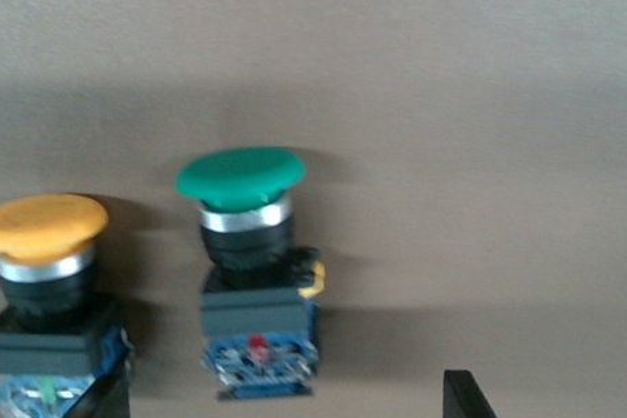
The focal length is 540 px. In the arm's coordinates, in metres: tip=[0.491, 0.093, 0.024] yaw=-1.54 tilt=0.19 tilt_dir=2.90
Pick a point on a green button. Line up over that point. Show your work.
Green button: at (250, 260)
Spot straight below the gripper: (292, 368)
Offset right in the image ≈ -0.011 m
Offset up in the image ≈ 0.038 m
Image right, in the arm's axes = (cos(yaw), sin(yaw)) = (cos(-1.54), sin(-1.54)) = (0.031, -1.000)
Image up, in the arm's axes = (-sin(yaw), cos(yaw)) = (1.000, 0.031)
Move = offset right × image right + offset up × image up = -0.011 × (0.031, -1.000) + 0.038 × (1.000, 0.031) = (0.038, 0.012) m
Target = tip + move = (0.491, 0.093) + (0.038, 0.012) = (0.529, 0.105) m
Distance to move = √(0.038² + 0.012²) = 0.040 m
Lined up before the move (within 0.02 m)? 0.040 ≥ 0.02, so no
